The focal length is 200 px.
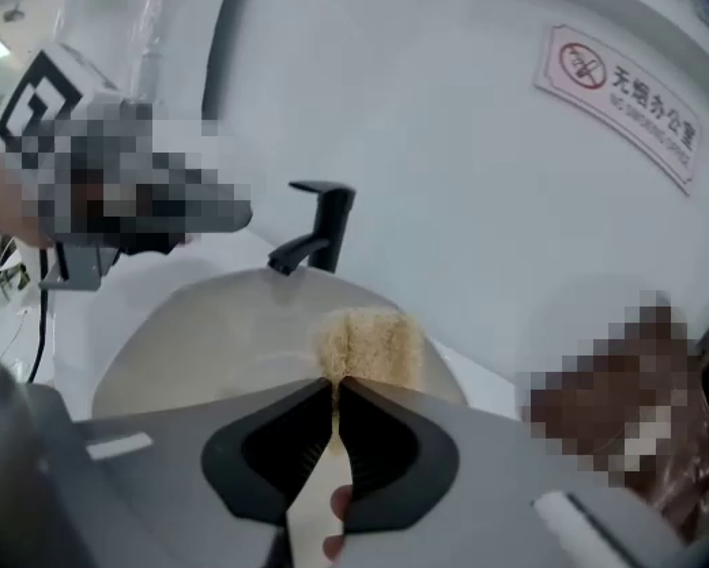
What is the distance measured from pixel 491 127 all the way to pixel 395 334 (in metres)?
0.265

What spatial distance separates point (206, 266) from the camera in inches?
12.42

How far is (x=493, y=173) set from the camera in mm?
207

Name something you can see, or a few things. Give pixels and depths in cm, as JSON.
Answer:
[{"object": "sponge", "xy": [369, 341], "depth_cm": 11.8}, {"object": "sink", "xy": [221, 341], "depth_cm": 18.8}]

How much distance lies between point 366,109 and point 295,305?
0.294m

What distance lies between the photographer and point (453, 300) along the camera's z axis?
0.293 m

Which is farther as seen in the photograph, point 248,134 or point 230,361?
point 248,134

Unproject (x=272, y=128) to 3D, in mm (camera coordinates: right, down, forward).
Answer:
(-157, -308, 329)

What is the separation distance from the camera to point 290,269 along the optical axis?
0.590 ft

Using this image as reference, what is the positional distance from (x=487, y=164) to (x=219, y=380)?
38.7 centimetres

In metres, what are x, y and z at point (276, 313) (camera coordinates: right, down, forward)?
(-0.088, 0.035, 0.224)

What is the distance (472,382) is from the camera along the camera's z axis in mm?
255

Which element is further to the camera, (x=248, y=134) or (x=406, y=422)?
(x=248, y=134)

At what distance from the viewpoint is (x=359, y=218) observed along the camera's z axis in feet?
1.058

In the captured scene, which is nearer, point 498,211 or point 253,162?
point 498,211

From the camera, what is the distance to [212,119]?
390 mm

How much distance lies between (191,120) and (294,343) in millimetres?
556

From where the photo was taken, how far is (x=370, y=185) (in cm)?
29.3
